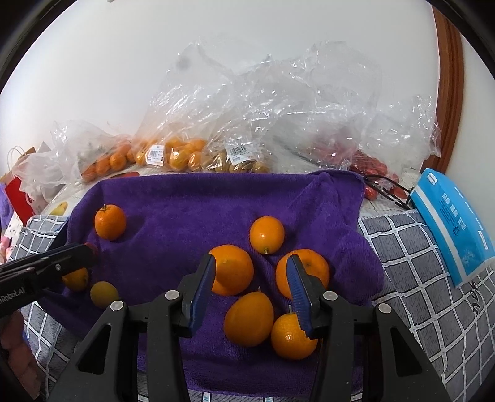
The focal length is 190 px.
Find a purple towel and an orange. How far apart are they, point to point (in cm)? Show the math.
Purple towel: pixel (179, 216), depth ≈ 21.3 cm
Orange: pixel (234, 274), depth ≈ 13.2 cm
Gap in the image plane ≈ 8.2 cm
Depth gap = 21.3 - 13.2 = 8.1 cm
Total distance = √(gap in the image plane² + depth gap²) = √(8.2² + 8.1²) = 11.5 cm
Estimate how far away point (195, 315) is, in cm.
6.8
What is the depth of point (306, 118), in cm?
21.5
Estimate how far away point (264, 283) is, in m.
0.146
